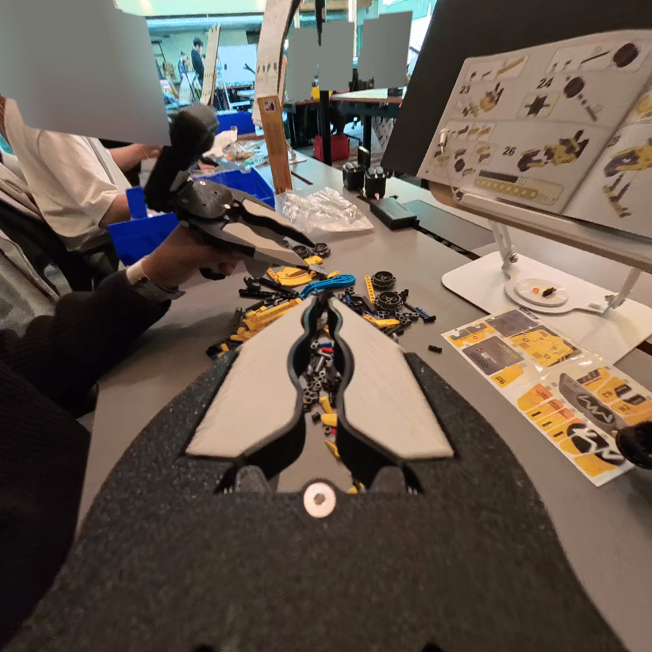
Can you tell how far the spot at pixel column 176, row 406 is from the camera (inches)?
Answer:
3.0
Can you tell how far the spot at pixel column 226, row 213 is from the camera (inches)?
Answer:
12.5
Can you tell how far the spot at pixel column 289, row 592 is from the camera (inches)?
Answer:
1.6
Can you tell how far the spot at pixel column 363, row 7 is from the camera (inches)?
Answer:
185.7
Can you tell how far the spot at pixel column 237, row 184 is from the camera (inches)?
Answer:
25.7
